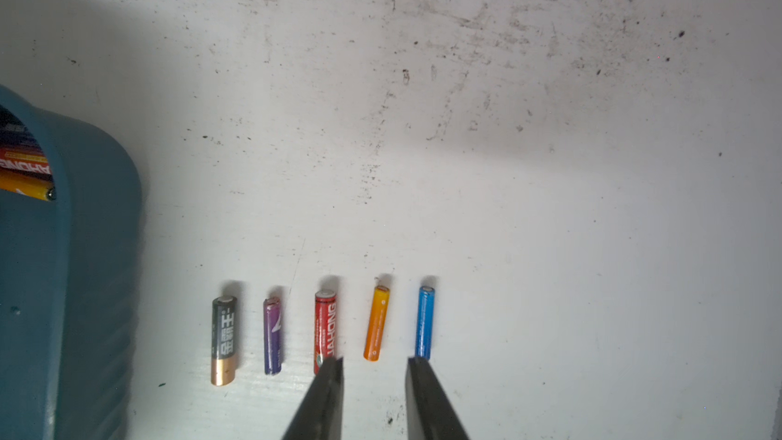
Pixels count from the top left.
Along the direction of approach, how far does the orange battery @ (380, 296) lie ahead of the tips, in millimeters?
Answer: 87 mm
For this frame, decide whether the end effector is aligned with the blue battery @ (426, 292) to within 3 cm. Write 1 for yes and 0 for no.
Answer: 0
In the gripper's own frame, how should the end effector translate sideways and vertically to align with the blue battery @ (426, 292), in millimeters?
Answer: right: 36 mm and down: 51 mm
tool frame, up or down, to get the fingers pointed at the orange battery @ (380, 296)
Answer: down
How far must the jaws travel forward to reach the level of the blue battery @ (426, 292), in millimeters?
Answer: 90 mm
